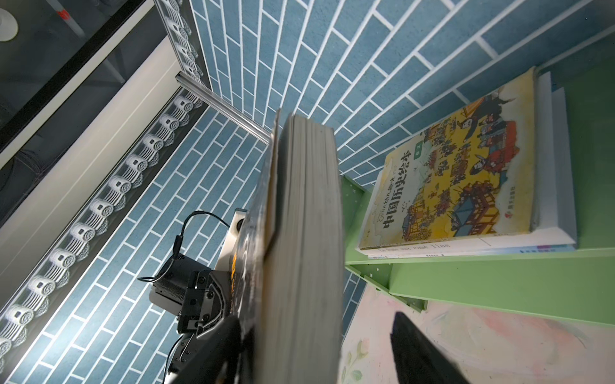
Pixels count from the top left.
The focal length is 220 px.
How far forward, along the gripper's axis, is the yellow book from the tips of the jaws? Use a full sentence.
In the pointing direction, the distance still to close between the jaws and the yellow book is 16.7 cm.
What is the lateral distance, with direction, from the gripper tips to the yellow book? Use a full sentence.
The arm's lateral step to align the jaws with the yellow book is 16.4 cm right.
